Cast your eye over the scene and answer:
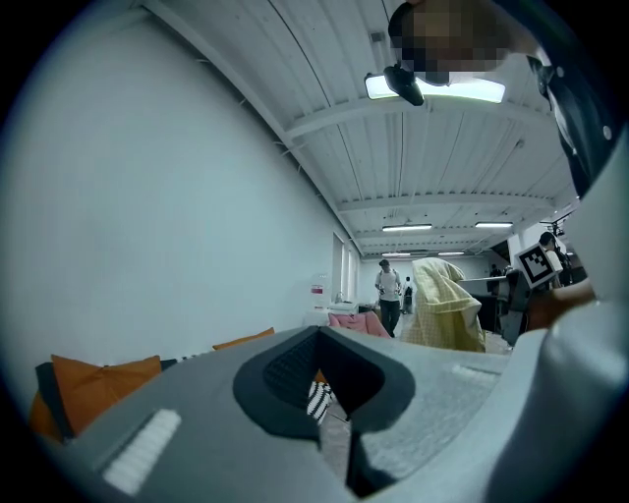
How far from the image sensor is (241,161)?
105.5cm

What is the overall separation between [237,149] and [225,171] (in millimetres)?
264

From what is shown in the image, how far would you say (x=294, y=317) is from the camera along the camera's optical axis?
167.5 cm

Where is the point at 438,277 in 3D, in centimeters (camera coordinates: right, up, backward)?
(22.9, -4.5, -23.0)

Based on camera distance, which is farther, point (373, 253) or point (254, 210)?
point (373, 253)

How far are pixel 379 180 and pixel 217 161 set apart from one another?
2.254 m

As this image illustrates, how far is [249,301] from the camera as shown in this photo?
1106 mm

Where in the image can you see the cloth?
(444, 307)

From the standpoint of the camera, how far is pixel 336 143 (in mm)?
1604

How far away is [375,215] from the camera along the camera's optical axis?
3.333m

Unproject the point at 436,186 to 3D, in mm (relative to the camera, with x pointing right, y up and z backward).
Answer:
(2078, 1169, -2017)

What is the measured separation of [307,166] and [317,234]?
107.3 centimetres

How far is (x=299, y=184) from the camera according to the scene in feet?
6.402

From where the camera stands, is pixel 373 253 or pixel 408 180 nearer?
pixel 408 180

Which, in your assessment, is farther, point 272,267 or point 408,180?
point 408,180

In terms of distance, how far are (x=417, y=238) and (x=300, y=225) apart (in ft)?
12.606

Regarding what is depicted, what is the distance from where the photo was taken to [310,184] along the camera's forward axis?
7.430 feet

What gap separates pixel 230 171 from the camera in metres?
0.965
